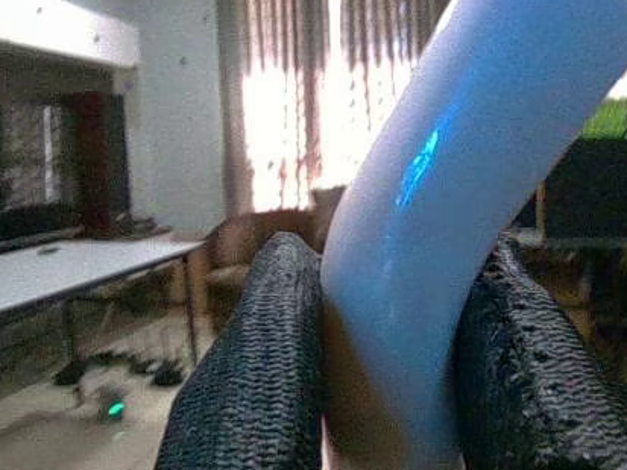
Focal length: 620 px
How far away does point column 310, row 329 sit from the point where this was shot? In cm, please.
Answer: 7.9 centimetres.
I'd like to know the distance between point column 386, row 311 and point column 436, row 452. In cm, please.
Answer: 2.1 centimetres.
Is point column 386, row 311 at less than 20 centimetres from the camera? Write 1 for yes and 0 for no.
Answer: 1
